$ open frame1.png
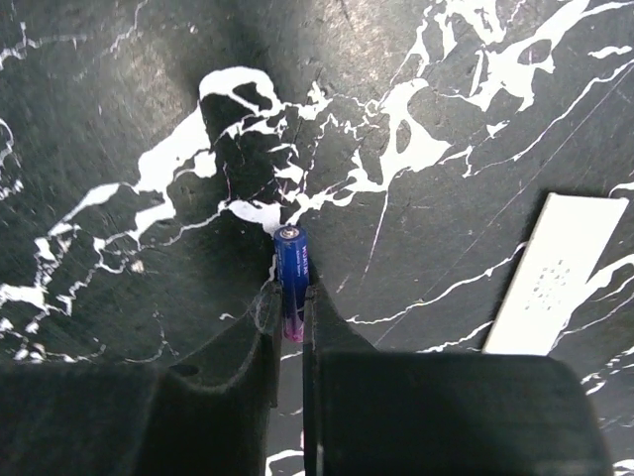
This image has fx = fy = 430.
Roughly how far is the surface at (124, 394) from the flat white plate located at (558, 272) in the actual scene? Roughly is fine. 160 millimetres
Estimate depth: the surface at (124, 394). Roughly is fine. 32 millimetres
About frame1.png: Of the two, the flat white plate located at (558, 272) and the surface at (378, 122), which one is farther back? The flat white plate located at (558, 272)
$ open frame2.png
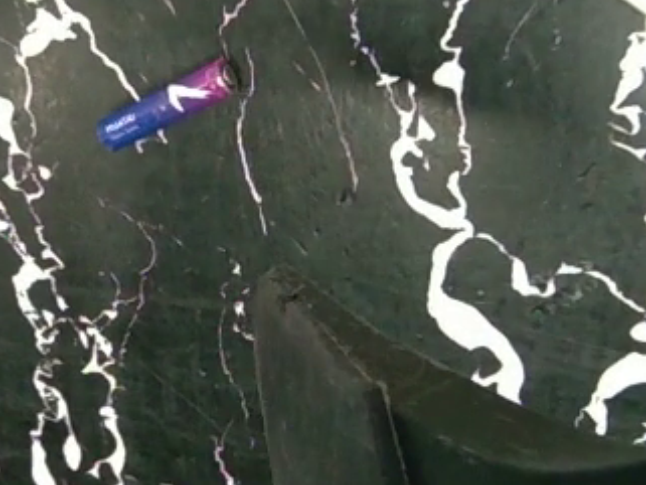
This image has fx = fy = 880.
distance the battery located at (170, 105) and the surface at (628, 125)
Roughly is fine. 111 millimetres
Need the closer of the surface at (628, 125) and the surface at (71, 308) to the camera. The surface at (628, 125)
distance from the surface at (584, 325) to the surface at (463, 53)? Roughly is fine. 79 millimetres
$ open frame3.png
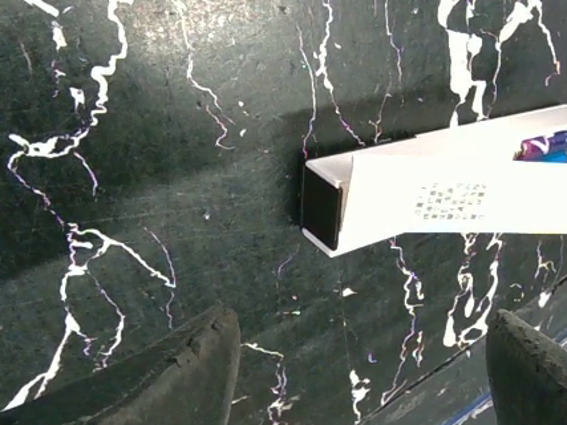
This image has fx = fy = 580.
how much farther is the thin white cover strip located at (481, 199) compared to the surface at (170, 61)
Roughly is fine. 27 millimetres
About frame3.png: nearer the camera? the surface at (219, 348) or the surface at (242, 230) The surface at (219, 348)
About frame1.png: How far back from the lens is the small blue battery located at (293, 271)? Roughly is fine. 138 millimetres
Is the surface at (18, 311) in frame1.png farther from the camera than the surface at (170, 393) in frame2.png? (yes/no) No
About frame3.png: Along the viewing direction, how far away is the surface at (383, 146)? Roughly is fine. 212 millimetres
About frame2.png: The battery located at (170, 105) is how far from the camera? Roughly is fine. 232 millimetres
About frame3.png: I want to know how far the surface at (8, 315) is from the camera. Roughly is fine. 172 millimetres
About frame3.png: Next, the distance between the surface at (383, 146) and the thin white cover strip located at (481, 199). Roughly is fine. 42 millimetres
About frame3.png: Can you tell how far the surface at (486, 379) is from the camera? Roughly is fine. 366 millimetres
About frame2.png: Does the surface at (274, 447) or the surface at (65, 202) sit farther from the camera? The surface at (65, 202)
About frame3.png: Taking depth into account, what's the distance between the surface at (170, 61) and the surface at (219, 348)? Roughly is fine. 79 millimetres
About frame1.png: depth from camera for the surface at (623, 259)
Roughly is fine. 163 millimetres
